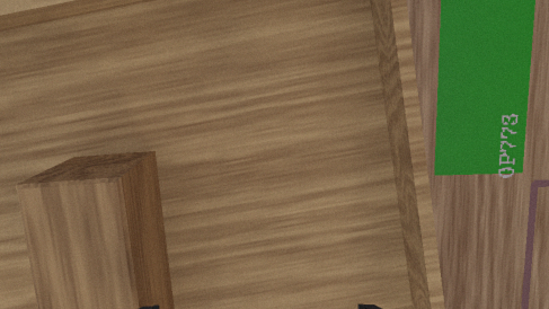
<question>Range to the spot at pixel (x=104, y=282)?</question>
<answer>I'd estimate 15.8 centimetres.</answer>
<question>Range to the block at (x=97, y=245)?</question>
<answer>I'd estimate 15.6 centimetres.</answer>
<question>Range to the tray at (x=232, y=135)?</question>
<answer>I'd estimate 20.1 centimetres.</answer>
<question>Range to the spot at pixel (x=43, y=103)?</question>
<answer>I'd estimate 19.8 centimetres.</answer>
